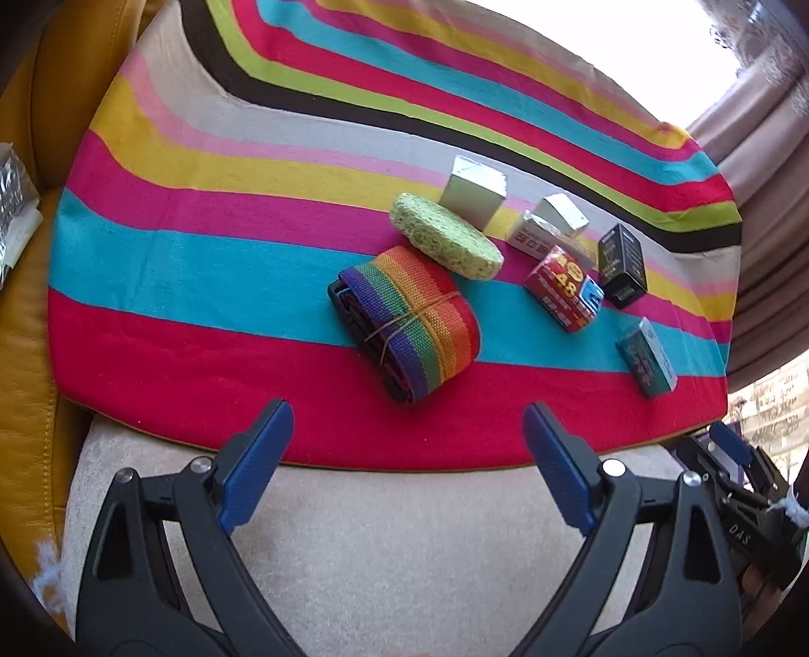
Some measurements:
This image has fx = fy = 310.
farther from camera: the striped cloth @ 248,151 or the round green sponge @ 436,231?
the striped cloth

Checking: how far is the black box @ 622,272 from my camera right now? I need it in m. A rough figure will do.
0.23 metres

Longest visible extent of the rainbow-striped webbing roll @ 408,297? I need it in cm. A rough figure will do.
7 centimetres

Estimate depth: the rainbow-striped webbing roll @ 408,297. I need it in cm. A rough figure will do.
15 centimetres

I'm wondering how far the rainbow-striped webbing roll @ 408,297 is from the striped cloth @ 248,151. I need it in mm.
194 millimetres

